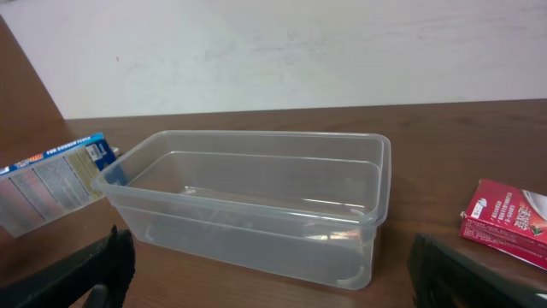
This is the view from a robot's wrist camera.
How far left or right should I steer the arm to line up with the container at (x=219, y=180)? Answer in centimetres.

Left: 7.7 centimetres.

Right or left: which way to slide the gripper toward the red box at (x=504, y=223)?

Right.

How far in front of the end effector tip, along its axis, is the red box at (x=504, y=223)? Answer in centimetres.

12.7 centimetres.

